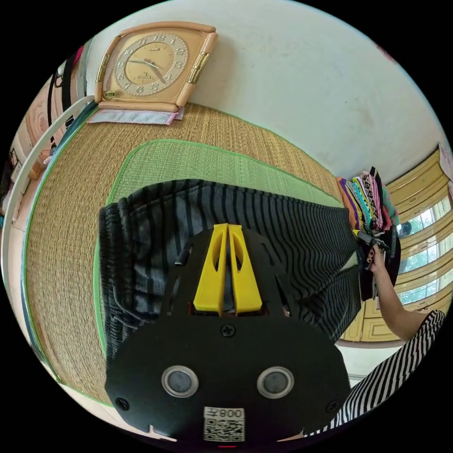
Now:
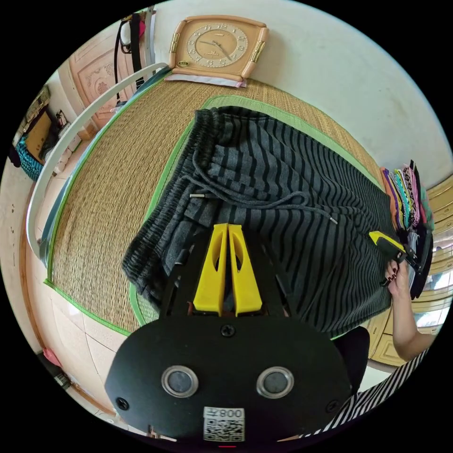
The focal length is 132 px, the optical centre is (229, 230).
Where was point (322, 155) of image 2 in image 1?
[273, 209]
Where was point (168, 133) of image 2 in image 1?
[84, 233]
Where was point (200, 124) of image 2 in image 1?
[107, 247]
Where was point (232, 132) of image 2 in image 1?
[150, 236]
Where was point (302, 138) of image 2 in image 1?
[248, 196]
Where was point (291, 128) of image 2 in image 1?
[233, 187]
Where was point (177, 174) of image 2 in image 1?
[109, 312]
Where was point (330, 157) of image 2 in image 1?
[283, 206]
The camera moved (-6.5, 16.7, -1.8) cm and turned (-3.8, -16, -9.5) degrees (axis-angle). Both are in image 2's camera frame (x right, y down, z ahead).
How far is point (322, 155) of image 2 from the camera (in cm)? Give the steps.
Match in image 1: (273, 209)
Lens distortion: too large to triangulate
Depth ≈ 28.6 cm
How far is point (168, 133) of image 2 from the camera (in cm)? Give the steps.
Match in image 1: (84, 233)
Lens distortion: too large to triangulate
Depth ≈ 22.3 cm
